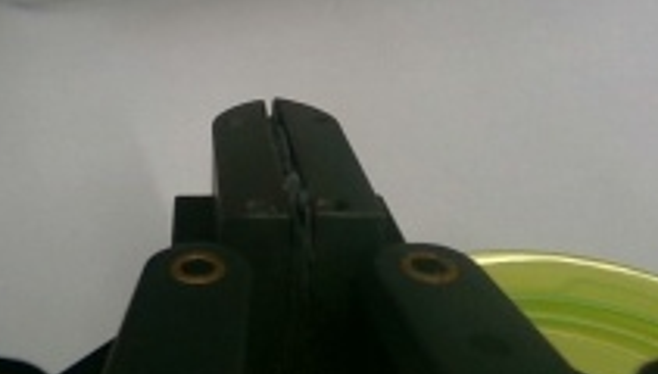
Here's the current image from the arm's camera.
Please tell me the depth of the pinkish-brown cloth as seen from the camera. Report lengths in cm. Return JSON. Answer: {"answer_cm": null}
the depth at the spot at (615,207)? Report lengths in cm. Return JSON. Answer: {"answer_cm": 18.2}
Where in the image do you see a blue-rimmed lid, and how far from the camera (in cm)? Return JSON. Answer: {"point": null, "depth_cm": null}
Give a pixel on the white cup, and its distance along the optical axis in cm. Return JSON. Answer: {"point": null, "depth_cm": null}
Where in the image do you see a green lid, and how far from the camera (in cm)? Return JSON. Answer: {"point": [643, 331], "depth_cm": 14.8}
